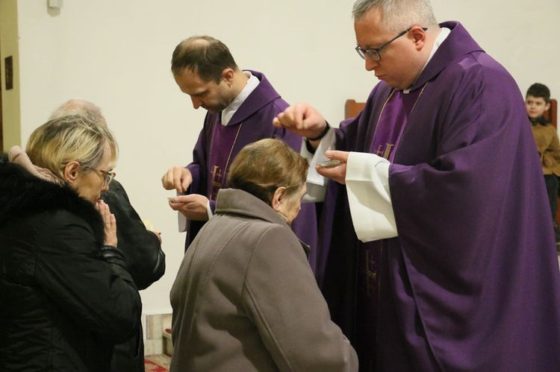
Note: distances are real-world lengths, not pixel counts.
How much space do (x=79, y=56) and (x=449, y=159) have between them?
3.86 m

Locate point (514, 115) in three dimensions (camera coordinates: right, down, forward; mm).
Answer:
(793, -238, 2574)

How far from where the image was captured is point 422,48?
2.76 m

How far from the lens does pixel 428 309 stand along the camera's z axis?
8.38 ft

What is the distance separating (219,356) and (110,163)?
849mm

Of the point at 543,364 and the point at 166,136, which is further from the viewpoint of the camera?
the point at 166,136

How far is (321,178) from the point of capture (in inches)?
122

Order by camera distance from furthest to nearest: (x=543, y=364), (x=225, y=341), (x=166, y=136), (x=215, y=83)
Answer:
(x=166, y=136), (x=215, y=83), (x=543, y=364), (x=225, y=341)

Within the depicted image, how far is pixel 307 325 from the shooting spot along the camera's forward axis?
2.18 metres

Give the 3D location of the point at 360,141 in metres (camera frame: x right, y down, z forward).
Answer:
(0.33, -0.19, 3.16)

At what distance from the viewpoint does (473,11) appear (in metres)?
7.22

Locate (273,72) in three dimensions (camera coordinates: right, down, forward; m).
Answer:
(-0.05, -0.96, 6.41)

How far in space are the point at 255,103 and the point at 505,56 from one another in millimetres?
4446

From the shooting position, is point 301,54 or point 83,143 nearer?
point 83,143

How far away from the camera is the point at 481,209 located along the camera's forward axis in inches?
98.0

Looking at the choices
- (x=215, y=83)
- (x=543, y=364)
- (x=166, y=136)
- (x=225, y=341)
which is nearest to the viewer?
(x=225, y=341)

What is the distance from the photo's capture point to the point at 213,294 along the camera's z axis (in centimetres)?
222

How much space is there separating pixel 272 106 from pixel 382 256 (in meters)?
1.22

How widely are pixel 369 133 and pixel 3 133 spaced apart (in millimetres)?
3864

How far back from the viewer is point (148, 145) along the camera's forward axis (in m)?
5.97

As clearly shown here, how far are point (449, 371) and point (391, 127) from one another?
0.96 meters

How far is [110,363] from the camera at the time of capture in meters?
2.66

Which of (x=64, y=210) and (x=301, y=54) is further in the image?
(x=301, y=54)
